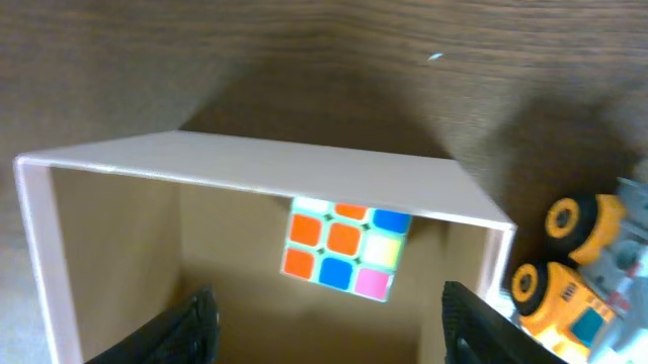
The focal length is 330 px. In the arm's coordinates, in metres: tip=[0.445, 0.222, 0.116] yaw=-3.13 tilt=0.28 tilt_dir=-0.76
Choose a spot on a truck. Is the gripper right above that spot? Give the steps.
Truck: pixel (581, 301)
Where the gripper would land: (351, 215)
Offset right in the image ~ 0.111 m
Offset up in the image ~ -0.034 m
Image right, in the arm's axes = (cos(yaw), sin(yaw)) = (cos(-3.13), sin(-3.13)) = (-1.000, -0.012)
Image up, in the arm's axes = (-sin(yaw), cos(yaw)) = (0.012, -1.000)
Move = offset right * image right + offset up * image up = 0.111 * (-1.000, -0.012) + (-0.034) * (0.012, -1.000) = (-0.111, 0.033) m
Goal = tip + move = (0.445, 0.222) + (-0.111, 0.033) = (0.334, 0.255) m
Distance to move = sqrt((-0.111)**2 + 0.033**2) = 0.116 m
Lined up (within 0.02 m)? 0.116 >= 0.02, so no
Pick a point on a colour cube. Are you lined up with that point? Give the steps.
Colour cube: pixel (345, 238)
Where the gripper would land: (351, 215)
Offset right in the image ~ -0.003 m
Offset up in the image ~ -0.012 m
Image right, in the arm's axes = (cos(yaw), sin(yaw)) = (cos(-3.13), sin(-3.13)) = (-1.000, -0.012)
Image up, in the arm's axes = (-sin(yaw), cos(yaw)) = (0.012, -1.000)
Move = offset right * image right + offset up * image up = -0.003 * (-1.000, -0.012) + (-0.012) * (0.012, -1.000) = (0.003, 0.012) m
Goal = tip + move = (0.445, 0.222) + (0.003, 0.012) = (0.448, 0.234) m
Distance to move = sqrt(0.003**2 + 0.012**2) = 0.012 m
Lined up (within 0.02 m)? 0.012 < 0.02, so yes
